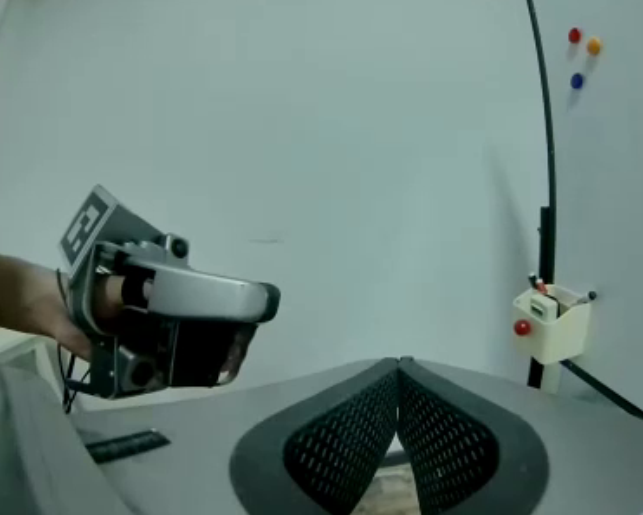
distance from camera to the holder at 555,321? Answer in a sentence.
That's 30.9 centimetres.
distance from camera to the spot at pixel 453,160? Answer in a sentence.
That's 81.0 centimetres.
distance from camera to the spot at pixel 468,169? Answer in a sentence.
That's 80.8 centimetres.
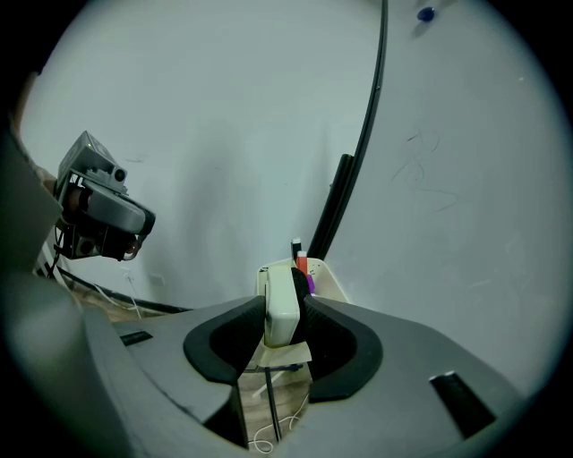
distance from camera to the eraser at 278,315? Answer in a sentence.
That's 9.3 centimetres.
distance from camera to the spot at pixel 181,239? Answer in a sentence.
That's 58.7 centimetres.
distance from camera to the spot at pixel 370,220? Answer in a sentence.
That's 13.8 centimetres.
